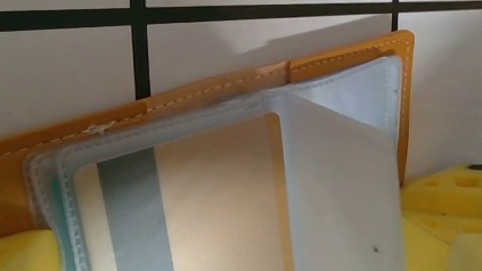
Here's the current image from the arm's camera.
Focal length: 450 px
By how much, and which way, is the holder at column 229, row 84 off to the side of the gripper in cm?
left 0.7

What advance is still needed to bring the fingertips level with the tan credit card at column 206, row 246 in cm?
1.6

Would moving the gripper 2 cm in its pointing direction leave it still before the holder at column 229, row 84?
yes

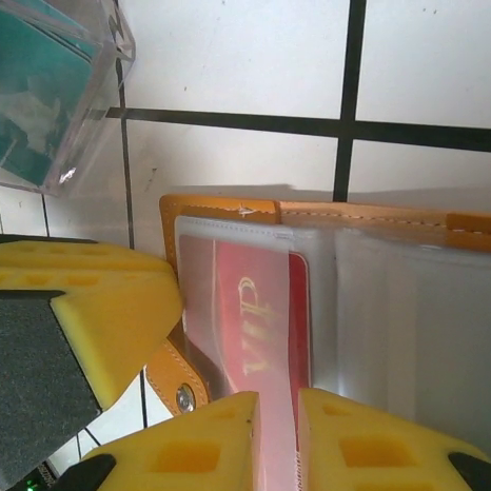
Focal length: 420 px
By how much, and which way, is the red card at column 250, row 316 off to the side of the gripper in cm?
left 0.8

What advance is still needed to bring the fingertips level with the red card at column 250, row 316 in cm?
2.6

